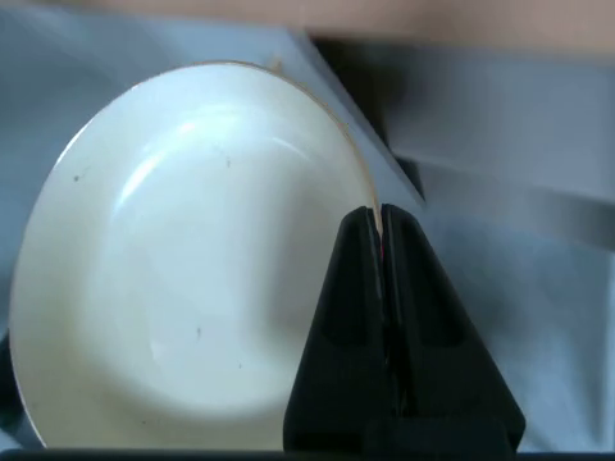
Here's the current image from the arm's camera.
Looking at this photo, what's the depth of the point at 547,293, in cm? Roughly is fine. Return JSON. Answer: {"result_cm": 83}
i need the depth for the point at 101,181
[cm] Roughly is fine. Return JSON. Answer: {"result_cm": 20}
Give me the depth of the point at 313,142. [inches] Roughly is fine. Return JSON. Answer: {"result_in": 6}
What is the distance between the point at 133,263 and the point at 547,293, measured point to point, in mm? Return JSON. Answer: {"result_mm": 867}
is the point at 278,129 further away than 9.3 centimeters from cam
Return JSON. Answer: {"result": true}
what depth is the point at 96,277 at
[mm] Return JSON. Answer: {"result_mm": 194}
